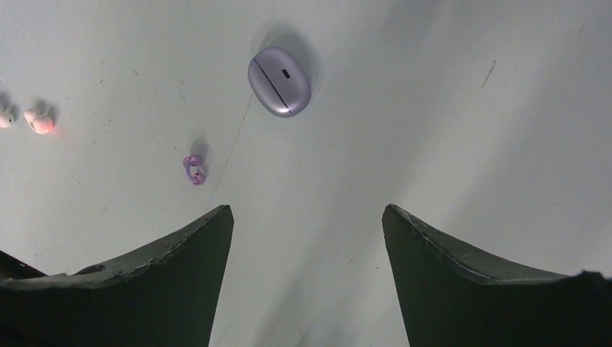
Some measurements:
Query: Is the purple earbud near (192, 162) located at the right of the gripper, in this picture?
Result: No.
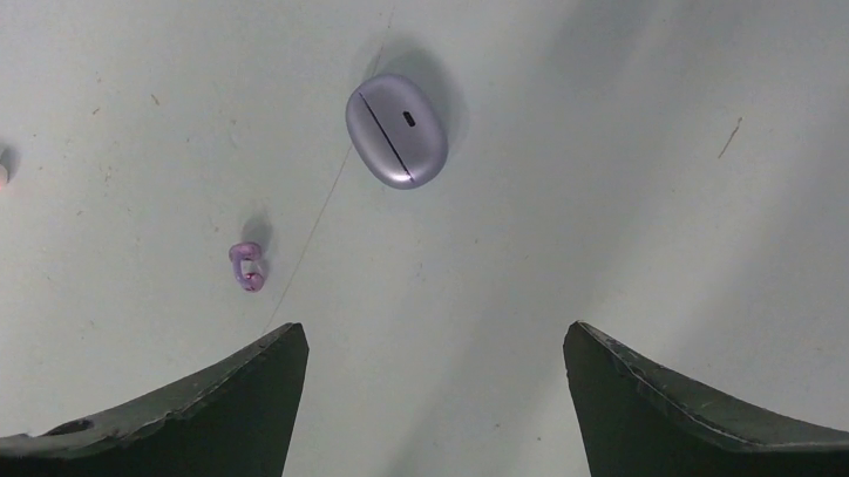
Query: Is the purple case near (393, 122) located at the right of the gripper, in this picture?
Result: No.
